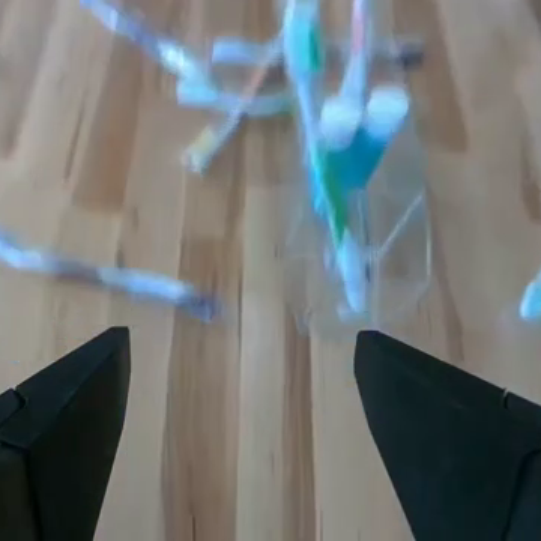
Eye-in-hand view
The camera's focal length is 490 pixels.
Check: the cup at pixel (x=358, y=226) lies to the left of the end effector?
No
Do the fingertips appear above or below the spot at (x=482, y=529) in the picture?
Above
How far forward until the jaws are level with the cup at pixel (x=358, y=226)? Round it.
Approximately 0.24m
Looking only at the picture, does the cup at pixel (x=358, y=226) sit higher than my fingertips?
Yes
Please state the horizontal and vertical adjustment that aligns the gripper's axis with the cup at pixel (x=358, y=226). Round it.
0.10m right, 0.03m down
